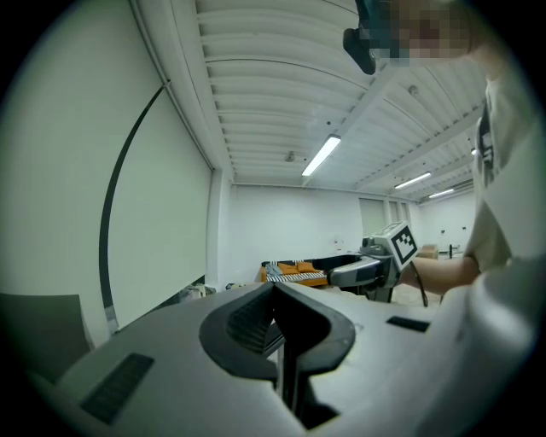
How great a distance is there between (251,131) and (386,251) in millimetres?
2323

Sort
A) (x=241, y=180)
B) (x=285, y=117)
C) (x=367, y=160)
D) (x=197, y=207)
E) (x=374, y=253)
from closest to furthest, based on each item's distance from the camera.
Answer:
1. (x=374, y=253)
2. (x=285, y=117)
3. (x=197, y=207)
4. (x=367, y=160)
5. (x=241, y=180)

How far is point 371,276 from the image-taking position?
0.540 feet

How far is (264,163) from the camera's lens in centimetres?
288.2

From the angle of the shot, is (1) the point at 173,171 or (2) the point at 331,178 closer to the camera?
(1) the point at 173,171

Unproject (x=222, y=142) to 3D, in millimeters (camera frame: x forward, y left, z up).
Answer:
(2021, 877, 1354)

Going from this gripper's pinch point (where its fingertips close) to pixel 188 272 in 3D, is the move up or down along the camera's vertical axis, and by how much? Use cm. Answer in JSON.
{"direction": "down", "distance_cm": 66.9}

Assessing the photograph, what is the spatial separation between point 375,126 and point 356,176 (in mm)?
2017

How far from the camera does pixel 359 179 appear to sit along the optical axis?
3.558 m

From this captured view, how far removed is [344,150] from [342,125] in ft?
2.602

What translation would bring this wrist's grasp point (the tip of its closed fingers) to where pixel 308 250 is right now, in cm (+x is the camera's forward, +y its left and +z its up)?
(344.5, -104.9, -85.8)

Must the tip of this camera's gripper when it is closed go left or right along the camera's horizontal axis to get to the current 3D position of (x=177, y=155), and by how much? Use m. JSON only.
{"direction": "left", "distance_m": 1.080}

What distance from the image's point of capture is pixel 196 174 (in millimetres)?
1753

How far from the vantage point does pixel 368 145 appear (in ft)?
6.601

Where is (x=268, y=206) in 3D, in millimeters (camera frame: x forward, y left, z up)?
(3617, 91, 359)

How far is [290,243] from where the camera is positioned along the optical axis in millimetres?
3522

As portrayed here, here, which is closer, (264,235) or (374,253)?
(374,253)

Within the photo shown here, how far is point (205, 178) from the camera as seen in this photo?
2.107m

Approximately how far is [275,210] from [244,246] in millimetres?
1318

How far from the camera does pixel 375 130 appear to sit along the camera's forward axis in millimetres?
1593

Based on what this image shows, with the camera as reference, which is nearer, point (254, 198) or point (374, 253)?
point (374, 253)

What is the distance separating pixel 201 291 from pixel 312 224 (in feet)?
10.559

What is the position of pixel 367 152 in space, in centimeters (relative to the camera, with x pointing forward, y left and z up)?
(223.1, -207.5, 144.4)

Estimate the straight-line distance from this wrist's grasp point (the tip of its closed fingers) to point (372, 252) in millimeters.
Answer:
207

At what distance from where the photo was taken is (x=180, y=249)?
1346mm

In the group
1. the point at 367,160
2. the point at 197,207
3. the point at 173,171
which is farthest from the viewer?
the point at 367,160

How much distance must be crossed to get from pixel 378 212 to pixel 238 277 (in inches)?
211.82
